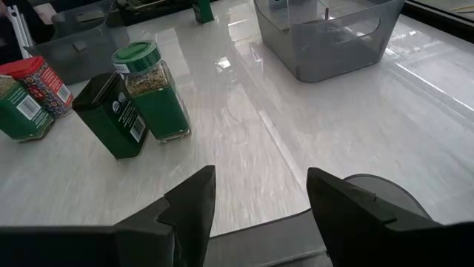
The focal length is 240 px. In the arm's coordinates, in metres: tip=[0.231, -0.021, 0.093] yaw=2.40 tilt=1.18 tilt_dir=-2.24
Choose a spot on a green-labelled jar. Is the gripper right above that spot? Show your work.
Green-labelled jar: at (142, 67)
Going straight down, the gripper lands at: (278, 258)
Error right in the picture ≈ -0.105 m
Error up in the picture ≈ 0.143 m
Picture right, in the arm's axes = (cos(yaw), sin(yaw)) = (cos(2.40), sin(2.40)) = (-0.737, 0.675)
Picture up, in the arm's axes = (-sin(yaw), cos(yaw)) = (-0.675, -0.737)
Move = error right × picture right + error up × picture up = -0.105 × (-0.737, 0.675) + 0.143 × (-0.675, -0.737) = (-0.019, -0.176) m
Goal = tip + move = (0.231, -0.021) + (-0.019, -0.176) = (0.212, -0.197) m
Distance to move = √((-0.019)² + (-0.176)²) = 0.177 m
Lined up (within 0.02 m)? 0.177 ≥ 0.02, so no
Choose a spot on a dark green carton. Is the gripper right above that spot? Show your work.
Dark green carton: at (104, 107)
Going straight down, the gripper lands at: (278, 258)
Error right in the picture ≈ -0.151 m
Error up in the picture ≈ 0.122 m
Picture right, in the arm's axes = (cos(yaw), sin(yaw)) = (cos(2.40), sin(2.40)) = (-0.737, 0.675)
Picture up, in the arm's axes = (-sin(yaw), cos(yaw)) = (-0.675, -0.737)
Move = error right × picture right + error up × picture up = -0.151 × (-0.737, 0.675) + 0.122 × (-0.675, -0.737) = (0.029, -0.192) m
Goal = tip + move = (0.231, -0.021) + (0.029, -0.192) = (0.260, -0.213) m
Distance to move = √(0.029² + (-0.192)²) = 0.194 m
Lined up (within 0.02 m)? 0.194 ≥ 0.02, so no
